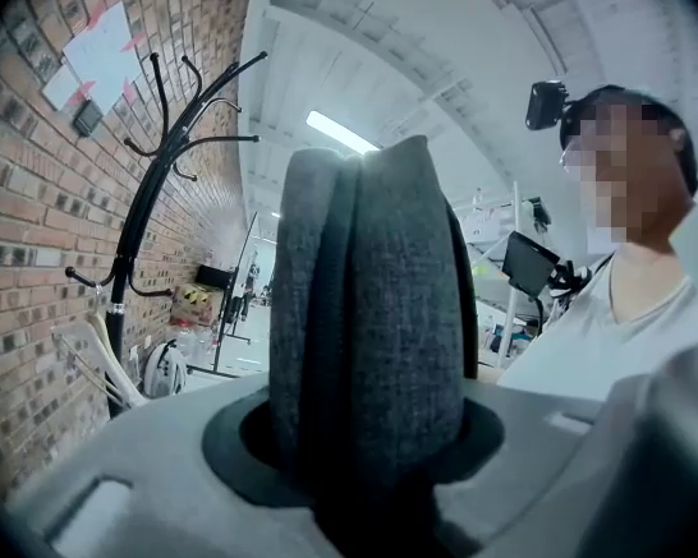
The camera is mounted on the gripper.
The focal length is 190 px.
**Compute the norm of the vector from pixel x=233, y=130 to pixel x=202, y=268. Measure in m.**
1.66 meters

**How far is pixel x=274, y=107 from me, looking through this camera (m)?**
1.67 meters

**Looking at this photo, what's the depth of pixel x=373, y=104 (m)?**
1.44 meters

**In this picture, how far from the camera is pixel x=202, y=268 (m)?**
2.14 meters

**What's the z-distance of pixel x=252, y=364 from the camera (m)?**
2.23 meters

